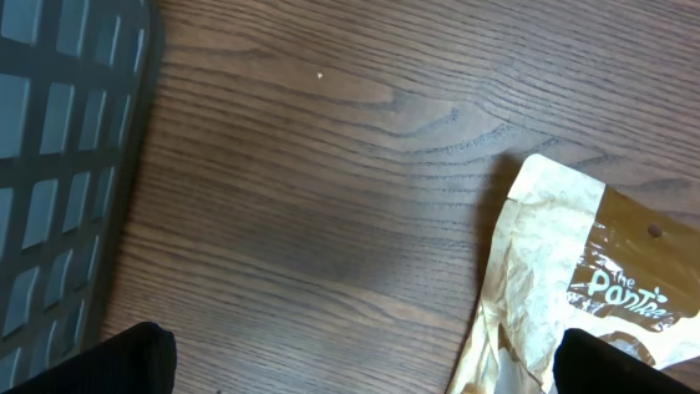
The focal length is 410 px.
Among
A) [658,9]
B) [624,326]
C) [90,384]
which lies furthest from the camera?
[658,9]

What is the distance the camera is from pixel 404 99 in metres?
0.239

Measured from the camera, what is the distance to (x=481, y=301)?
242mm

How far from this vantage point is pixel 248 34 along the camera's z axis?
0.239 metres

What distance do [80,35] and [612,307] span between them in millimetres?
268

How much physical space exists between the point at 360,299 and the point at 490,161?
0.117 metres

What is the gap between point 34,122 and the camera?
0.147 meters

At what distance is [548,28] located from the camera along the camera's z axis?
231 mm

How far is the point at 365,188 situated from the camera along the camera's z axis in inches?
9.72

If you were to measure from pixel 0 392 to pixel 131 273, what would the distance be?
96 mm

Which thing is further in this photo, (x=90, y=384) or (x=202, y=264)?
(x=202, y=264)

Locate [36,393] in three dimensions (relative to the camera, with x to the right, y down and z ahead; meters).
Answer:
(-0.048, 0.030, 0.062)

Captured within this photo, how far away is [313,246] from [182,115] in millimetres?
112

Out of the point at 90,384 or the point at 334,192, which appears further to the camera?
the point at 334,192

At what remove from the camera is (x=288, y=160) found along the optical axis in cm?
24.7

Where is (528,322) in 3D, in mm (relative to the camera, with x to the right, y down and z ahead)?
(92, 65, 204)

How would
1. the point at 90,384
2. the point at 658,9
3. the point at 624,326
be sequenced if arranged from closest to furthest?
the point at 90,384 < the point at 624,326 < the point at 658,9

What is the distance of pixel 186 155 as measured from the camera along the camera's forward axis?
249 millimetres

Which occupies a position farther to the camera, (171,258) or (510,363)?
(171,258)

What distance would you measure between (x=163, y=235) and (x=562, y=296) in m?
0.232

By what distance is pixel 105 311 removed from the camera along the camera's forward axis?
26.5cm

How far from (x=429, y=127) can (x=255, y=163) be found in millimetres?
107

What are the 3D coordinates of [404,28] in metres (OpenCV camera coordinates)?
(0.032, -0.098, 0.234)
